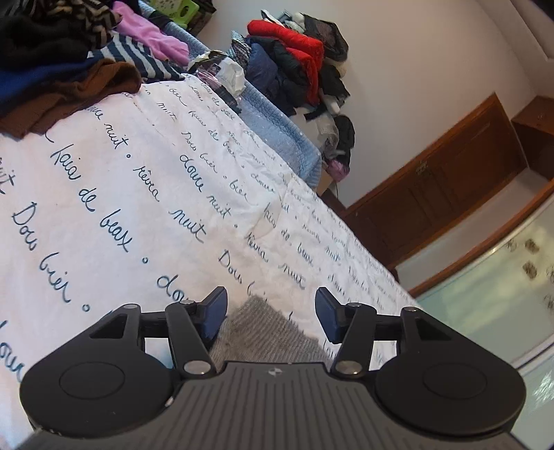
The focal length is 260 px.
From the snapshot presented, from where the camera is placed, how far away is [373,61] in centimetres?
170.7

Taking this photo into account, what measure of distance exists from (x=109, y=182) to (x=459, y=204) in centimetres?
285.9

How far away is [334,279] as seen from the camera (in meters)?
0.405

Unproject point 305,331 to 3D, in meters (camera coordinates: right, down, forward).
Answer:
(0.038, 0.116, 0.286)

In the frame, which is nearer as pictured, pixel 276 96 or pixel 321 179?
pixel 276 96

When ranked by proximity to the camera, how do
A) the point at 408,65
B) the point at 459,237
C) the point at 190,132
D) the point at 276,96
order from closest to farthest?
the point at 190,132 < the point at 276,96 < the point at 408,65 < the point at 459,237

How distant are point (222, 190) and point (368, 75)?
2.136 m

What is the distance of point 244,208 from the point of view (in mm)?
332

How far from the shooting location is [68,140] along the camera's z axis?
0.175 meters

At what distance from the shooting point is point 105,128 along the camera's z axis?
0.214m

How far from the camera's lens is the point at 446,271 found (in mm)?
1352

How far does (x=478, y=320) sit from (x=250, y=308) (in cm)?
136.6

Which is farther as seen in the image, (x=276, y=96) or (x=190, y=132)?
(x=276, y=96)

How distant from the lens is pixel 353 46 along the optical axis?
1.675m

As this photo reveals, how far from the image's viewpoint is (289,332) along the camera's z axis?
0.253 meters

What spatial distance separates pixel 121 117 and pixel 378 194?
237.1cm

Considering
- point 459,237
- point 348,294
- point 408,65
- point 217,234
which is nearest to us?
point 217,234

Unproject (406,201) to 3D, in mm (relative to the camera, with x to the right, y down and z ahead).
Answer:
(1300, -296, 2270)

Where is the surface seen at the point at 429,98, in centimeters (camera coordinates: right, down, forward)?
(139.1, -119.2, 174.7)

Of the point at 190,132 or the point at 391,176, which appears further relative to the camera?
the point at 391,176

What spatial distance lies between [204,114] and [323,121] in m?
1.504

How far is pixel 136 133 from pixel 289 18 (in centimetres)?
195.9

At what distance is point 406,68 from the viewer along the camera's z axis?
1664 millimetres
